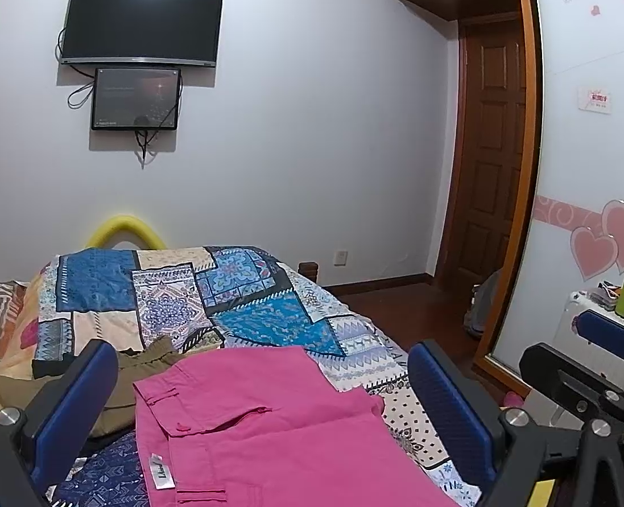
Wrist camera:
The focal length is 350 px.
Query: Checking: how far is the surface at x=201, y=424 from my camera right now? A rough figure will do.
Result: 382 millimetres
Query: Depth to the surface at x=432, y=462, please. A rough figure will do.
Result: 433 millimetres
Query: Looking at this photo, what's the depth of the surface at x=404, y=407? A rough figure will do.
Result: 544 millimetres
